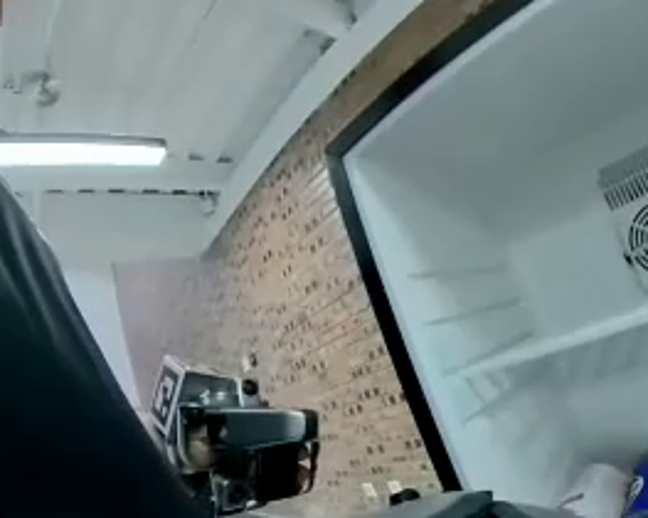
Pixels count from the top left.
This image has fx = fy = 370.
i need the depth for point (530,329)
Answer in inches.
Approx. 14.4 inches.
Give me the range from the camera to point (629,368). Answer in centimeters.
Approx. 29.0 centimeters.
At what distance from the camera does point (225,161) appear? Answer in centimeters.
Approx. 291.7 centimeters.
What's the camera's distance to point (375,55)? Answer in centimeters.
Approx. 173.9 centimeters.
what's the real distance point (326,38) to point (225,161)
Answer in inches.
Approx. 47.8 inches.
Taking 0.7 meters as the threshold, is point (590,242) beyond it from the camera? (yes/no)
No.
